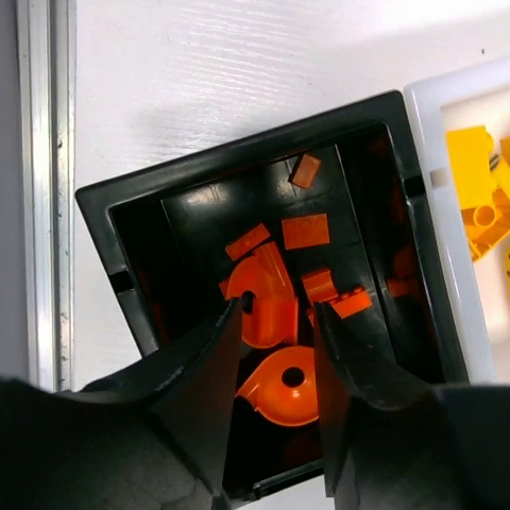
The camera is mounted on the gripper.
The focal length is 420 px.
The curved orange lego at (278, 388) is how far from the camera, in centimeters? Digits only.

23.1

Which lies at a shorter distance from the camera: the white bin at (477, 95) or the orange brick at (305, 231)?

white bin

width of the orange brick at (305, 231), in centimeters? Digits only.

1.6

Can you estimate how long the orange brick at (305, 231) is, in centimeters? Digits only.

2.3

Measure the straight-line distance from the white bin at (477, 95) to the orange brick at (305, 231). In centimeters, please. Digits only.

10.4

